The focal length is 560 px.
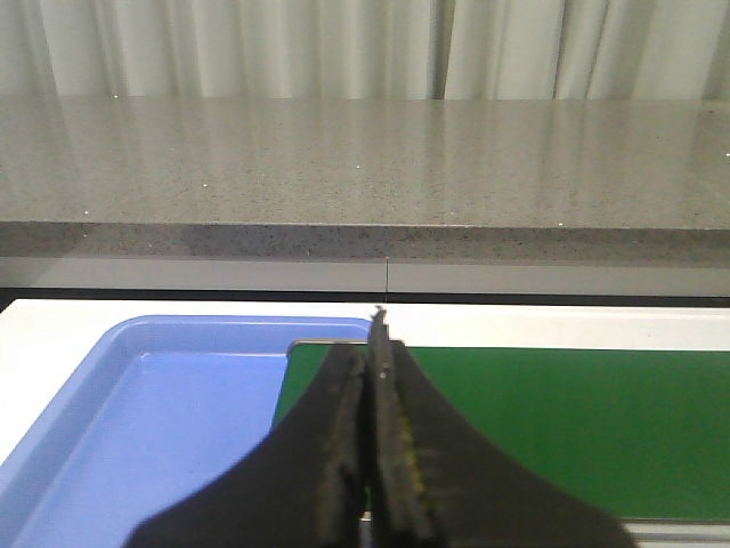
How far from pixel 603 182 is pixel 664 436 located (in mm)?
408

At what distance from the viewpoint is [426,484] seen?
0.07 m

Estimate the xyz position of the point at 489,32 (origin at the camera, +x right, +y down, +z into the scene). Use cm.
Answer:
(24.9, -43.4, 113.1)

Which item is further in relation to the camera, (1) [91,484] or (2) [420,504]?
(1) [91,484]

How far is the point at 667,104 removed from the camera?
1078mm

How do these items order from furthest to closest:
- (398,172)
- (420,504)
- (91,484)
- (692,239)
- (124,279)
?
(398,172) → (124,279) → (692,239) → (91,484) → (420,504)

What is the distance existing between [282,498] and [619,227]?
0.57m

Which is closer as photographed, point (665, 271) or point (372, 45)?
point (665, 271)

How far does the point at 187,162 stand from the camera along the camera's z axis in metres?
0.77

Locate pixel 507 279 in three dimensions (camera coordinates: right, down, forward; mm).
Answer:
(152, 33, 604)

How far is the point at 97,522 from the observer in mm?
372

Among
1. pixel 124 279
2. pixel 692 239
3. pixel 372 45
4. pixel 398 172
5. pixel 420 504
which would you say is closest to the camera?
pixel 420 504

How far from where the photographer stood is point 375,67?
3.802ft

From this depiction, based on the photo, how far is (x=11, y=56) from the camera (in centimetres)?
115.3

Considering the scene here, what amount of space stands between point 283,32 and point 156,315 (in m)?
0.74

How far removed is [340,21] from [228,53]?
241mm

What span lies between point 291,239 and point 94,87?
2.752 ft

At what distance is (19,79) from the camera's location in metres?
1.18

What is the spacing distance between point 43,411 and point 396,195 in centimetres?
40.5

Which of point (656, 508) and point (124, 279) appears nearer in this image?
point (656, 508)

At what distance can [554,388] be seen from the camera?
1.282 feet

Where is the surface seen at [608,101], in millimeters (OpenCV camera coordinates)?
(486, -296, 1130)

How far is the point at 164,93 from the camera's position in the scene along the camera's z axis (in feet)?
3.89
